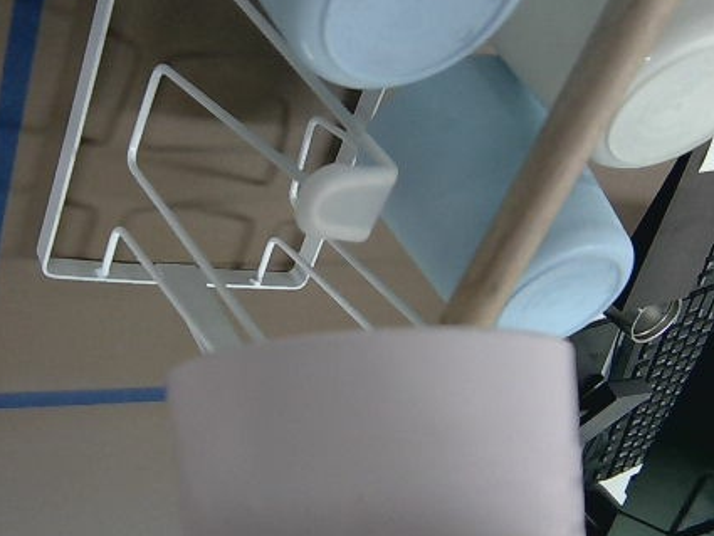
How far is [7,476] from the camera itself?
390 mm

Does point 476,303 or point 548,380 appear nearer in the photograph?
point 548,380

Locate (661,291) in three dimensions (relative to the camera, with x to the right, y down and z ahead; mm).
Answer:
(254, 20, 664)

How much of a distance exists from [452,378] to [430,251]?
6.91 inches

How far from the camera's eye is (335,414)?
0.084 meters

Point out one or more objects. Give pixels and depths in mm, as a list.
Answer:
- pale pink IKEA cup [382, 504]: 84 mm

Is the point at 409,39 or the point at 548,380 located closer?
the point at 548,380

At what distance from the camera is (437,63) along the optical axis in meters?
0.179

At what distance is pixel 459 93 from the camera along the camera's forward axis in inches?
10.23

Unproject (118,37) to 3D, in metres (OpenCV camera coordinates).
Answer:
(-0.091, -0.088, 0.291)

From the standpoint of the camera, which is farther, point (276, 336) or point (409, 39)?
point (276, 336)

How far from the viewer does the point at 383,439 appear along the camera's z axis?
0.084m

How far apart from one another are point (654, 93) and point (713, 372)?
18.15 inches

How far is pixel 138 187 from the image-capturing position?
1.086ft

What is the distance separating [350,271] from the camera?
42.3 cm

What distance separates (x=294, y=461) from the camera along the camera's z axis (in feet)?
0.283

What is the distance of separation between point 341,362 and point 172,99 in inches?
10.09

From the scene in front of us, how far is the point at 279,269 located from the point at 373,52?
237 mm
